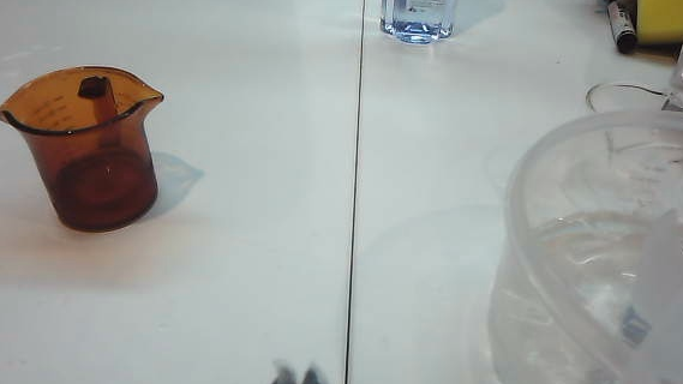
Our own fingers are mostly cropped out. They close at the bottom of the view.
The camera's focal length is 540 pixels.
I want to know the distance between the gripper fingertips and the cup located at column 84, row 151. Give it in mm. Just the number.

186

